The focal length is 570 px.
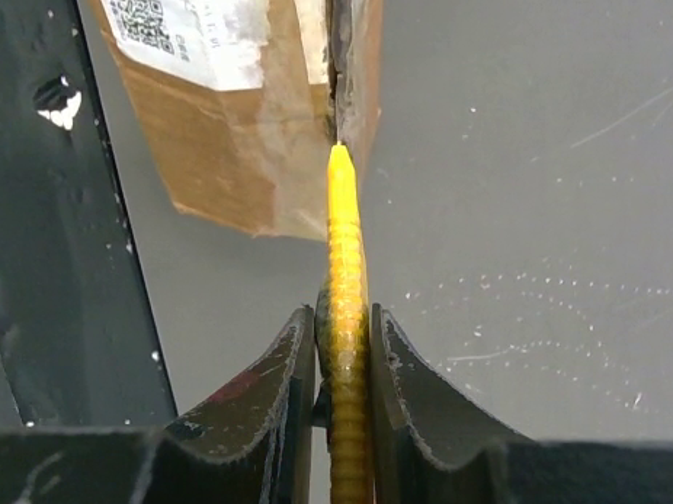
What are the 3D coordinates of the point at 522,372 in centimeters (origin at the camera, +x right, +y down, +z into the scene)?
(12.1, 7.9, 36.7)

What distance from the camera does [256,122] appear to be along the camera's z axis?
17.1 cm

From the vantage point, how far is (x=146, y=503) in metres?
0.032

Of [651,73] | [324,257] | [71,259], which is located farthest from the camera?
[651,73]

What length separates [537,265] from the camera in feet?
1.174

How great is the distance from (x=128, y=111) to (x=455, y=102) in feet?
0.565

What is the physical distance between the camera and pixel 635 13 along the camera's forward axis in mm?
357

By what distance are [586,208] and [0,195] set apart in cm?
32.8

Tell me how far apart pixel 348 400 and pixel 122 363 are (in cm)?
17.8

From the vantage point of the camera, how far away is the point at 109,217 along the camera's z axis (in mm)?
256

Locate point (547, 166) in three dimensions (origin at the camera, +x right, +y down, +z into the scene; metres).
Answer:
(0.132, -0.054, 0.349)

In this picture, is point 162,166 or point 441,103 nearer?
point 162,166

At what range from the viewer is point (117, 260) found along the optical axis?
0.853ft

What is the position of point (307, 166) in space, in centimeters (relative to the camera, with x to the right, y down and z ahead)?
(-1.0, -2.9, 19.1)

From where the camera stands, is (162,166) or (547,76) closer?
(162,166)

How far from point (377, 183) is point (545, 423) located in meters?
0.209

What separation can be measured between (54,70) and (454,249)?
0.221m

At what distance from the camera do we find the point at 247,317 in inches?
11.41

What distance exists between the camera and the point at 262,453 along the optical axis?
2.52 inches

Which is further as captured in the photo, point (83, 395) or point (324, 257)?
point (324, 257)

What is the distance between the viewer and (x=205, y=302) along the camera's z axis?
0.280 m

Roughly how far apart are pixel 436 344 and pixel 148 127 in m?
0.215

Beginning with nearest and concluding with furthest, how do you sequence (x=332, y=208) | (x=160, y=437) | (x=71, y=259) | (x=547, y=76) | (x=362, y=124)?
(x=160, y=437) < (x=332, y=208) < (x=362, y=124) < (x=71, y=259) < (x=547, y=76)
